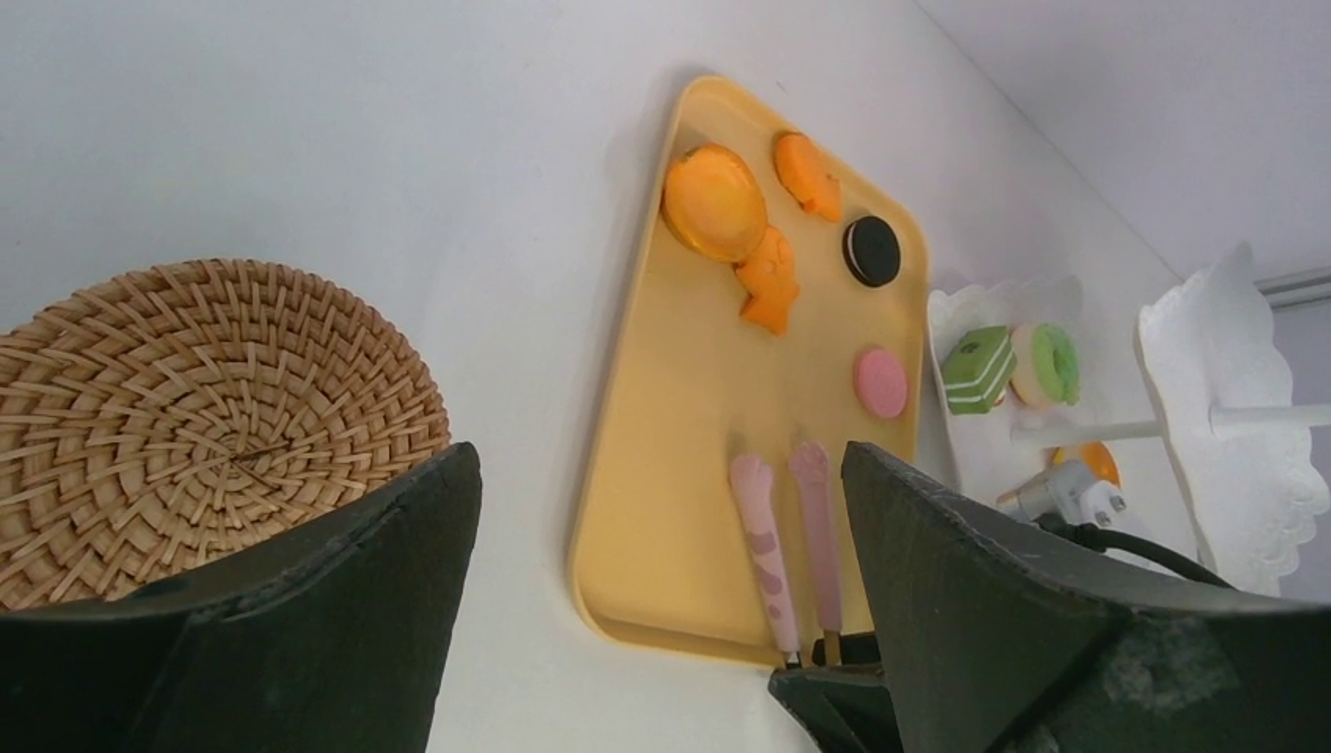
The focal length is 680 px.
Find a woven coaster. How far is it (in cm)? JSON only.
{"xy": [173, 408], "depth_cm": 14.8}
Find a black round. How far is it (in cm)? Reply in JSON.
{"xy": [871, 248], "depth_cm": 44.1}
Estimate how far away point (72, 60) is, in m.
0.226
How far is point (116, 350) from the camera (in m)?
0.144
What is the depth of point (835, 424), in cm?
41.0
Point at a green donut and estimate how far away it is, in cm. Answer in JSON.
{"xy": [1042, 363], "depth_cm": 51.2}
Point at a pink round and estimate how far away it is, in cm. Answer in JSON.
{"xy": [881, 380], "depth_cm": 43.3}
